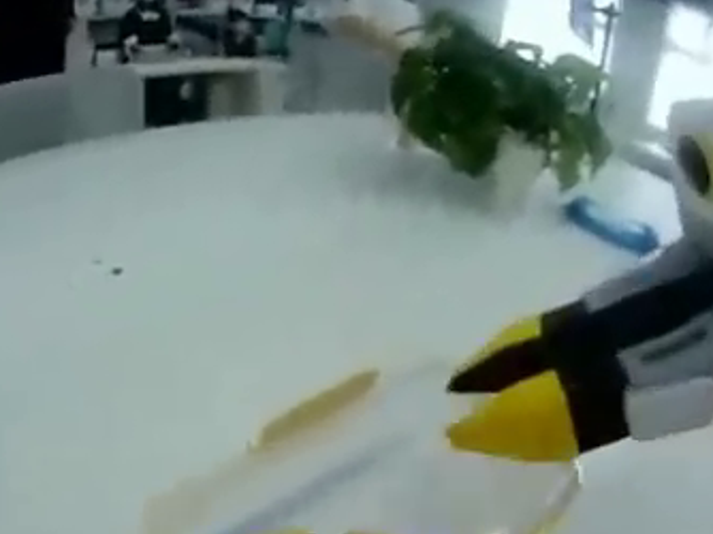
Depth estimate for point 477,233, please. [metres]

0.580 metres

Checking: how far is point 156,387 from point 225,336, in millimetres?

72 millimetres

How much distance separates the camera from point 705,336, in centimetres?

11.7 centimetres

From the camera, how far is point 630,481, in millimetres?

250 millimetres

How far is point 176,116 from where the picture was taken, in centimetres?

358.3 centimetres

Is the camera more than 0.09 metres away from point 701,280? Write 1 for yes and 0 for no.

1

